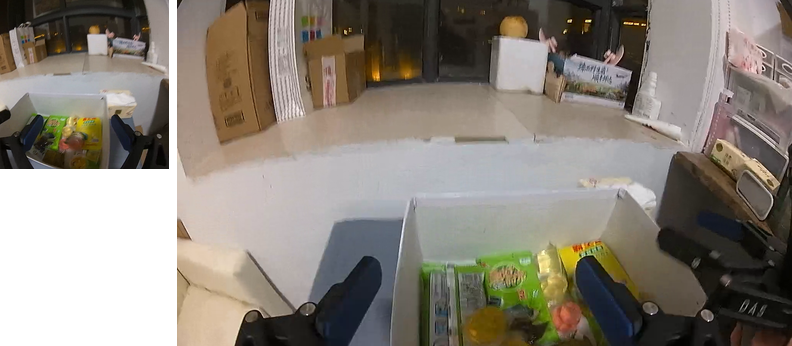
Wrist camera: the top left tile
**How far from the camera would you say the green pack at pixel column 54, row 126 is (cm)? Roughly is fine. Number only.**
26

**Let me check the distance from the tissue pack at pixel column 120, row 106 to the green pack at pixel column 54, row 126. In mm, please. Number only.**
236

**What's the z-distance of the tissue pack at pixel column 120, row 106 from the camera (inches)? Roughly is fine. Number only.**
10

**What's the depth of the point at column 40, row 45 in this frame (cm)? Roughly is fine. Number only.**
70

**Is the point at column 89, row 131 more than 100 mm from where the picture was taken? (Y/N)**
Y

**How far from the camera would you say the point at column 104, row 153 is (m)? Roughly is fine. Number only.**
0.13

